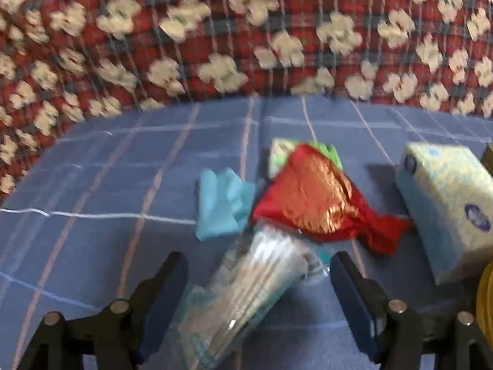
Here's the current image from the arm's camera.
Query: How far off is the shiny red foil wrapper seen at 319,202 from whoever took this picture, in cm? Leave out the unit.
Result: 18.4
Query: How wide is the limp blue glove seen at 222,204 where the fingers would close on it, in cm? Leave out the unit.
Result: 4.5
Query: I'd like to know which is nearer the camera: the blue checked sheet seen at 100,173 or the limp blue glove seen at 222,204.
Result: limp blue glove
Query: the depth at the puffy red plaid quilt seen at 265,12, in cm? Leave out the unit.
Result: 30.0
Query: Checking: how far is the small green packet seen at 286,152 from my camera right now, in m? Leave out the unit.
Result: 0.232
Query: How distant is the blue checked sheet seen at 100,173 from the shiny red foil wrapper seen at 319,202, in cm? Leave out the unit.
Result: 25.7
